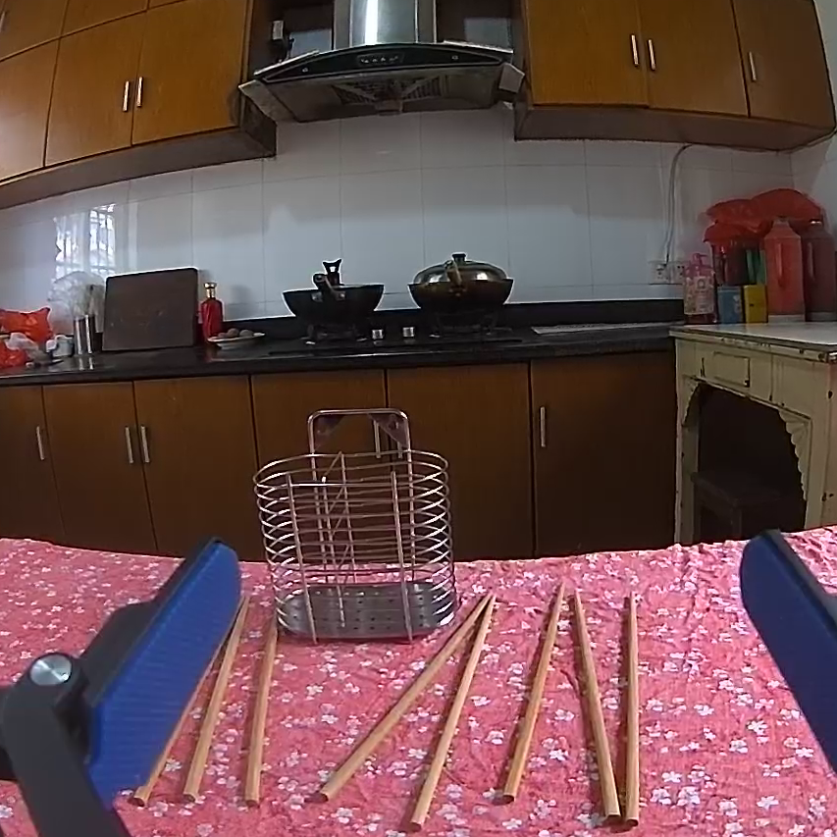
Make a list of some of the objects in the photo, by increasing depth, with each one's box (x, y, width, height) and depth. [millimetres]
black wok: [283, 259, 101, 66]; 1625 mm
red thermos: [762, 219, 44, 105]; 1705 mm
red plastic bag: [1, 306, 53, 40]; 1828 mm
red bottle: [199, 282, 25, 60]; 1910 mm
dark cutting board: [103, 268, 95, 84]; 1911 mm

